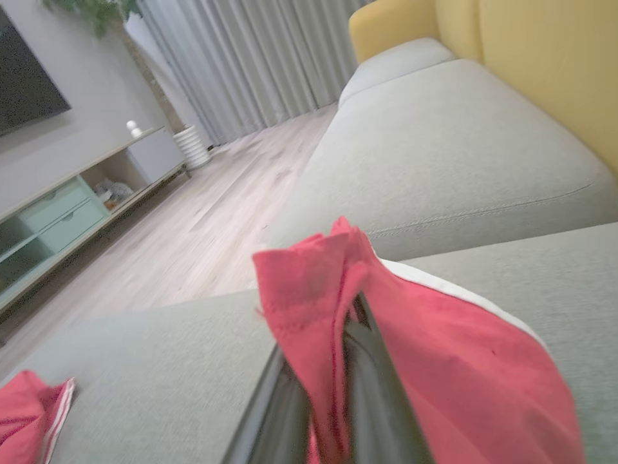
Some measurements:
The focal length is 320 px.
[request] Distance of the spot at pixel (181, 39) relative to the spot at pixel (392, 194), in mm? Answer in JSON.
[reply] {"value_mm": 3670}
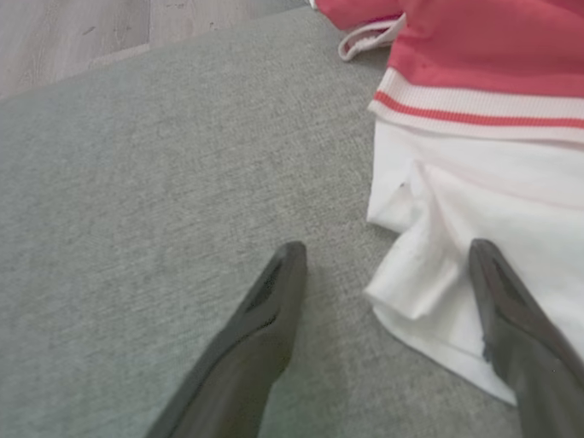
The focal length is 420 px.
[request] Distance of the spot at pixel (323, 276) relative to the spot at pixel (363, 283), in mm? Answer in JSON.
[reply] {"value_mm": 11}
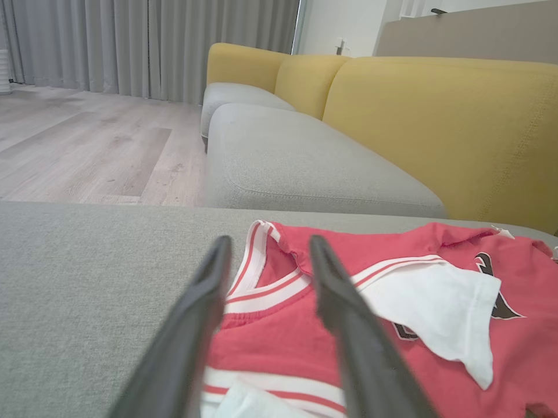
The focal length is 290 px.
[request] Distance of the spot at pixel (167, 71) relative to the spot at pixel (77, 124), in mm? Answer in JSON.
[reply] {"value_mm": 1545}
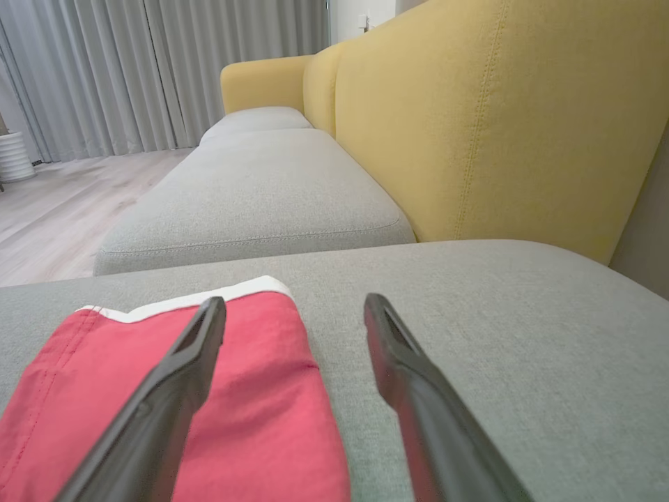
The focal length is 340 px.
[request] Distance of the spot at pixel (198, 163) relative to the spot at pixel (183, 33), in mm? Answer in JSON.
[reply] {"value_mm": 2749}
